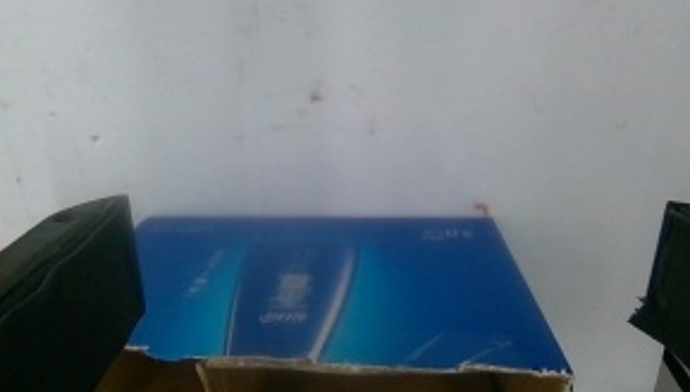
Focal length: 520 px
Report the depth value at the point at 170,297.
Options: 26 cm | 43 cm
26 cm
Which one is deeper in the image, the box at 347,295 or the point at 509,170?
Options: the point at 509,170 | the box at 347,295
the point at 509,170
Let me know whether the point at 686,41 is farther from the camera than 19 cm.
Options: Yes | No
Yes
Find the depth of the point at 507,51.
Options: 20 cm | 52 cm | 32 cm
32 cm
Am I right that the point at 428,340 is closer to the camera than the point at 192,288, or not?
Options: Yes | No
Yes
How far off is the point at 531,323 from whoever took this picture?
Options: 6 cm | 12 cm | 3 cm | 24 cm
24 cm
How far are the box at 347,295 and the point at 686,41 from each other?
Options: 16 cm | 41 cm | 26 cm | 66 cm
26 cm
